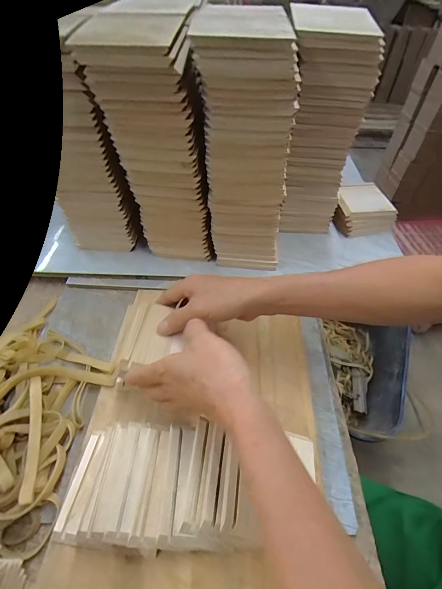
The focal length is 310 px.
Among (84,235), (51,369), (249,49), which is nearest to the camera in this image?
(249,49)

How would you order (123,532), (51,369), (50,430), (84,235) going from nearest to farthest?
(123,532)
(50,430)
(51,369)
(84,235)

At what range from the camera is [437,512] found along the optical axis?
395mm

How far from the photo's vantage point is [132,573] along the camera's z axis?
26.2 centimetres

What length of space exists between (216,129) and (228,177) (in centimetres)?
5.8

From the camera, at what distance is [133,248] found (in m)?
0.53

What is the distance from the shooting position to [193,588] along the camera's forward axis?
256 mm

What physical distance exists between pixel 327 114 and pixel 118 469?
0.49 meters

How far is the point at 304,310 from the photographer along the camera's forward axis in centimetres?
33.1

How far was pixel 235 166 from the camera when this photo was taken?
0.38 metres

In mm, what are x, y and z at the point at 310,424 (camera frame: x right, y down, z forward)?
(105, 153, 355)

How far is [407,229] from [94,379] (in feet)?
5.72

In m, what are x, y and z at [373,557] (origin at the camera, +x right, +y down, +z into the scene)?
(0.146, 0.252, 0.285)

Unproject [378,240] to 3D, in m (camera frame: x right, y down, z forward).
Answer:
(0.294, -0.100, 0.571)

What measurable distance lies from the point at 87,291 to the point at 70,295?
0.03 metres

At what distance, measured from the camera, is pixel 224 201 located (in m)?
0.42

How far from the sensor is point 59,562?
10.46 inches

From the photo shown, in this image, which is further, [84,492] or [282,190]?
[282,190]

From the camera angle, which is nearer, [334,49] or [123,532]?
[123,532]

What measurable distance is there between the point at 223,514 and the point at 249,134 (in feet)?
1.25

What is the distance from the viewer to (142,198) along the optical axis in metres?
0.44

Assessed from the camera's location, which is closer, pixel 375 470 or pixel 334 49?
pixel 334 49

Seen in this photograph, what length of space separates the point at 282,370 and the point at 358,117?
0.36m
